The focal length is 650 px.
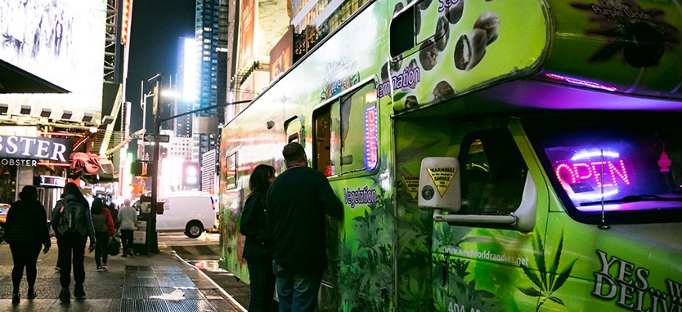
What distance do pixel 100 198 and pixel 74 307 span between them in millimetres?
5962

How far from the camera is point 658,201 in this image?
125 inches

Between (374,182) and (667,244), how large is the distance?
7.40ft

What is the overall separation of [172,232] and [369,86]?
30.9 metres

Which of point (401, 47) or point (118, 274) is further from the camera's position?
point (118, 274)

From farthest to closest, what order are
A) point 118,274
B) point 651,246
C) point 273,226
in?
1. point 118,274
2. point 273,226
3. point 651,246

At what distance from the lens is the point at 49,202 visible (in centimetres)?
3194

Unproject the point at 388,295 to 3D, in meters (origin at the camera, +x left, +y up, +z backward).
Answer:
(-0.32, -0.96, -4.42)

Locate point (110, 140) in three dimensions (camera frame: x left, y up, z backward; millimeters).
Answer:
(15507, 1074, -43413)

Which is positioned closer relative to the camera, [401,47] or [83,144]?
[401,47]

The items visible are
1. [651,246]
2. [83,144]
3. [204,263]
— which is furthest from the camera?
[83,144]

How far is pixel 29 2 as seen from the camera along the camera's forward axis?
56.9 ft

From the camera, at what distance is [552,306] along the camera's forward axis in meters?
3.04

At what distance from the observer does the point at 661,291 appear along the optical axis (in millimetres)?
2632

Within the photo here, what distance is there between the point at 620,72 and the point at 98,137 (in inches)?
1409

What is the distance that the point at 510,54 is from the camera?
125 inches

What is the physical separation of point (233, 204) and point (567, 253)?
7005 millimetres

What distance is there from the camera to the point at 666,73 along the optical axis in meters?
3.13

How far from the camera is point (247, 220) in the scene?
19.8 ft

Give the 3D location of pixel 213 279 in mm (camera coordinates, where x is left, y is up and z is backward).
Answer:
(2537, -2472, -12859)

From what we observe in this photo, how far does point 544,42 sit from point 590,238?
3.00ft

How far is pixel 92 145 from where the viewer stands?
1503 inches

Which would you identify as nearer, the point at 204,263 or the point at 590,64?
the point at 590,64
